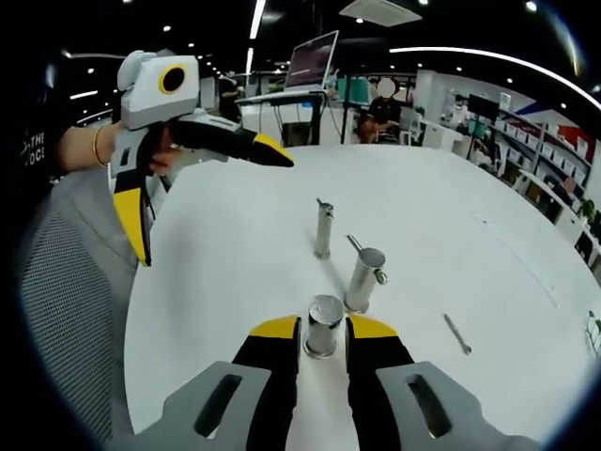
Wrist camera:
Is it more than 270 mm from the camera to the point at <389, 155>? (yes/no)

Yes.

Check whether the distance from the camera to the point at <425, 248> exceeds 100 mm. (yes/no)

Yes.

Distance from camera to the point at <314, 114> minus distance to the point at <439, 335>: what is it? (in mm)

Around 605 mm.

Compare the depth of the point at <429, 165> and the point at <209, 85>. Which is farther?

The point at <209, 85>.

Depth of the point at <308, 252> from the viewer? (in mm)

Around 224 mm.

Estimate the distance that separates the point at <308, 252> and the point at <429, 165>. (in mm)

Around 536 mm.

